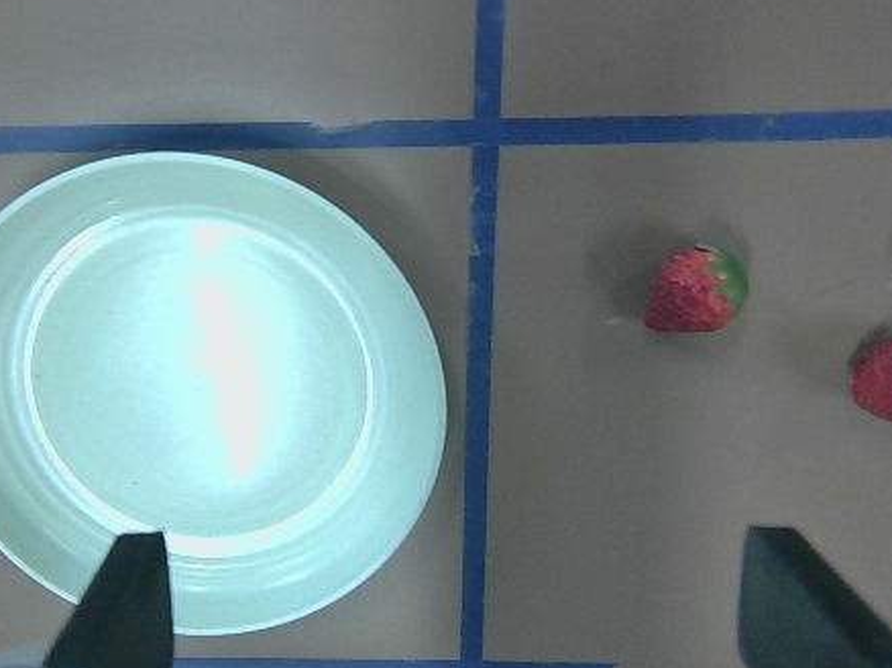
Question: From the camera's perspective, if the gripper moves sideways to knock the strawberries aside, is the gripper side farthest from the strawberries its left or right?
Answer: Left.

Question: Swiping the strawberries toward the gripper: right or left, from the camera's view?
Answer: Left.

